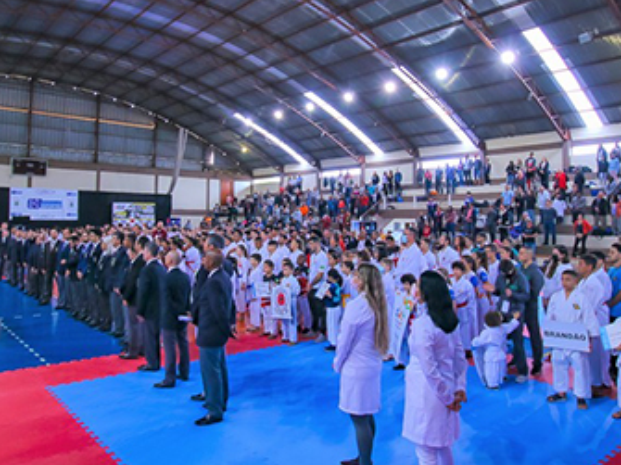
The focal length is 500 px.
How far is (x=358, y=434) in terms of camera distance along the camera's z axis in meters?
4.08

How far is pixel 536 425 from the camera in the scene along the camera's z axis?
18.2 ft

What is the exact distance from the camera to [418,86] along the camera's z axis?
2479 cm

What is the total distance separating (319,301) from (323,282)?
2.86ft

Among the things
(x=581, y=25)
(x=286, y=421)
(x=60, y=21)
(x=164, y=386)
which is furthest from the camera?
(x=60, y=21)

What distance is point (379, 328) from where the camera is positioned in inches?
158

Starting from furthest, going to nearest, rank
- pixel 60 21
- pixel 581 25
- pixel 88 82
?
pixel 88 82, pixel 60 21, pixel 581 25

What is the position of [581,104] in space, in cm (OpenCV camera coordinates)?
(1217, -574, 2281)

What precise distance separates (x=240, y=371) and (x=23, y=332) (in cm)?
519

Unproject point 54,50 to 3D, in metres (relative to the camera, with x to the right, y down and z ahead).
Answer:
(-14.29, -10.13, 28.07)

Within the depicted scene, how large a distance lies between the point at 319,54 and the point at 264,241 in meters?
14.5

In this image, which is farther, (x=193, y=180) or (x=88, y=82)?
(x=193, y=180)

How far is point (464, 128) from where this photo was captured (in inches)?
1051

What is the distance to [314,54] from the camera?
2458 cm

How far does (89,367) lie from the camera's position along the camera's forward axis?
760 centimetres

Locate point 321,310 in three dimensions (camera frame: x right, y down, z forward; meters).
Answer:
(0.21, 1.50, 9.60)

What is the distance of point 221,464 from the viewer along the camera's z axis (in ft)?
14.8

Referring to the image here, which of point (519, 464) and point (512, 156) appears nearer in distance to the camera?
point (519, 464)

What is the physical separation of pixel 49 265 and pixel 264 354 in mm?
6955

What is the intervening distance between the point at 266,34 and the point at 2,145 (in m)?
19.5

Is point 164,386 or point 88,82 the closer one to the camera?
point 164,386

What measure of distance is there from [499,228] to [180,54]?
19144 millimetres

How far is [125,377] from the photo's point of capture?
7.13m
